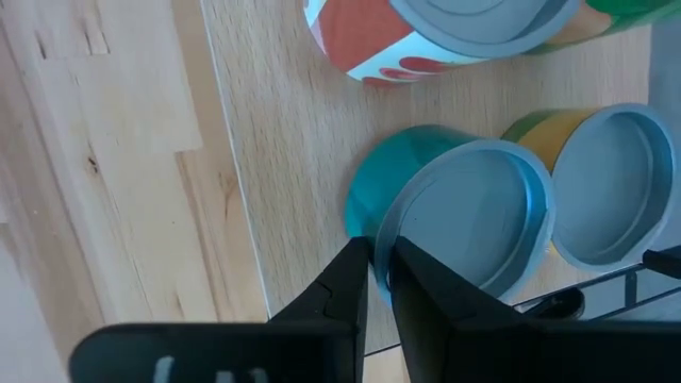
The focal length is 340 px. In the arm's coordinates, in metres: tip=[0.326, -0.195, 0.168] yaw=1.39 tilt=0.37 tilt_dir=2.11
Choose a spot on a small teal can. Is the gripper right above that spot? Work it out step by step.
Small teal can: pixel (452, 189)
Going straight down, the gripper lands at: (296, 191)
Error right in the image ≈ 0.030 m
Error up in the image ≈ 0.019 m
Image right, in the arm's axes = (cos(yaw), sin(yaw)) = (cos(1.39), sin(1.39)) = (0.180, 0.984)
Image up, in the arm's axes = (-sin(yaw), cos(yaw)) = (-0.984, 0.180)
Move = error right · image right + error up · image up = 0.030 · (0.180, 0.984) + 0.019 · (-0.984, 0.180) = (-0.013, 0.033) m
Target = tip + move = (0.326, -0.195) + (-0.013, 0.033) = (0.313, -0.162) m
Distance to move = √((-0.013)² + 0.033²) = 0.035 m
Lined up (within 0.02 m)? 0.035 ≥ 0.02, so no
